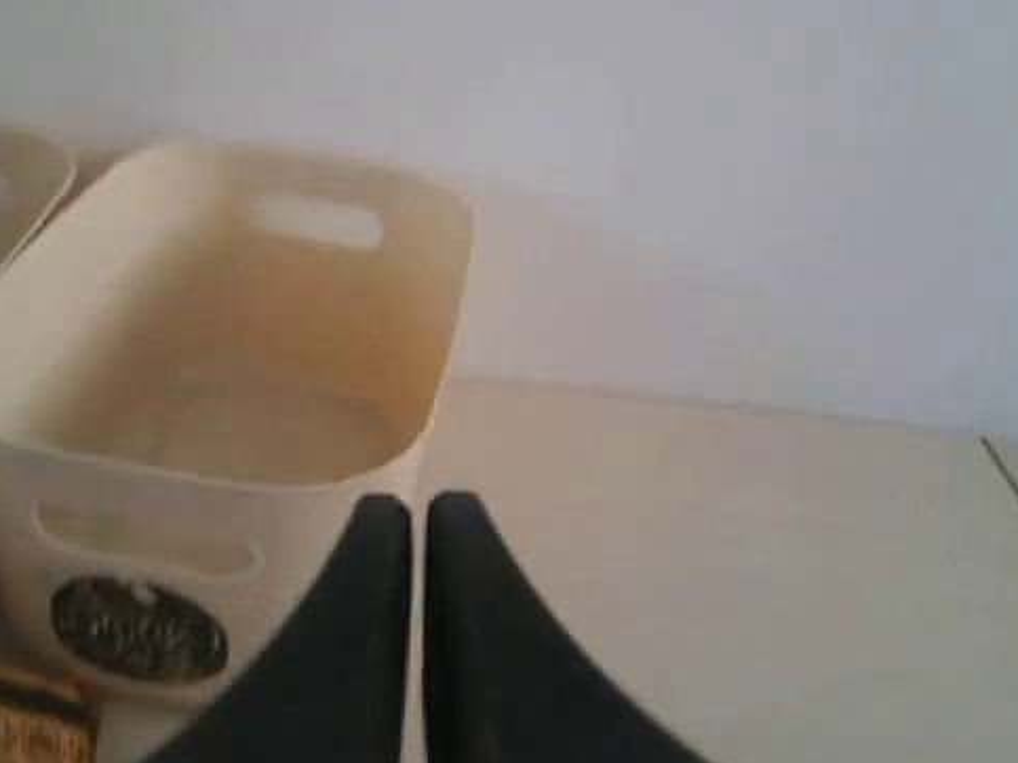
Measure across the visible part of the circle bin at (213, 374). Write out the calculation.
Physical size ≈ 26.7 cm
Edge pixels: (2, 597), (402, 172)
Apparent size = √((402 - 2)² + (597 - 172)²) = 584 px
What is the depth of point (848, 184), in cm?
53.9
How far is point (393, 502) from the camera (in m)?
0.113
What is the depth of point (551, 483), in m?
0.561
